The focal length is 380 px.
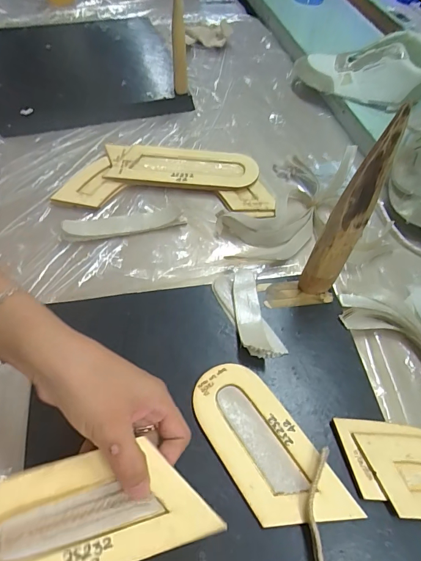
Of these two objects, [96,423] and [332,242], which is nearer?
[96,423]

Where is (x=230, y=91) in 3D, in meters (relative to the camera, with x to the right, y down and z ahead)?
(0.035, -0.323, 0.642)

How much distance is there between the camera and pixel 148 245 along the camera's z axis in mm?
459

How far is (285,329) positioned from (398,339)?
0.127m

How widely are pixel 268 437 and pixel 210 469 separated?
54 mm

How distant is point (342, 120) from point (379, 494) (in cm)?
54.5

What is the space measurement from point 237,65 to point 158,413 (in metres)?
0.673

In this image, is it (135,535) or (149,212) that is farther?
(149,212)

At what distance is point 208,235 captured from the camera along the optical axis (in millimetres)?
476

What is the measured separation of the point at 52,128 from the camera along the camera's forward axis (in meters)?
0.573

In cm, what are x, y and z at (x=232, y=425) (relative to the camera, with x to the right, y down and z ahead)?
(1.9, 12.4, 32.4)

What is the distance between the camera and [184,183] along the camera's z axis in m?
0.508

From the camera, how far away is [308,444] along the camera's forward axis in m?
0.315

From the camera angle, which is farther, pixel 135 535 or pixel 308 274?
pixel 308 274

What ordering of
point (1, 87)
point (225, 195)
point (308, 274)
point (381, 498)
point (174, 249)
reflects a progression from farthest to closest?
point (1, 87) > point (225, 195) > point (174, 249) > point (308, 274) > point (381, 498)

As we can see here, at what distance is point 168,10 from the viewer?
0.840 meters

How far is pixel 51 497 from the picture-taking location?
0.820ft

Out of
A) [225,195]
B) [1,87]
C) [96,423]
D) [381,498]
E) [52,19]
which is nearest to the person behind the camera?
[96,423]

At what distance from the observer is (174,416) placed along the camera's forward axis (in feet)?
0.895

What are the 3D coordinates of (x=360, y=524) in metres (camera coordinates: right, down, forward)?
(0.115, 0.186, 0.286)

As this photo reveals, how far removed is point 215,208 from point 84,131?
0.251 metres

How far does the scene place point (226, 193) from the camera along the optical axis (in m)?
0.502

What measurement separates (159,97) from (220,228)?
0.900 feet
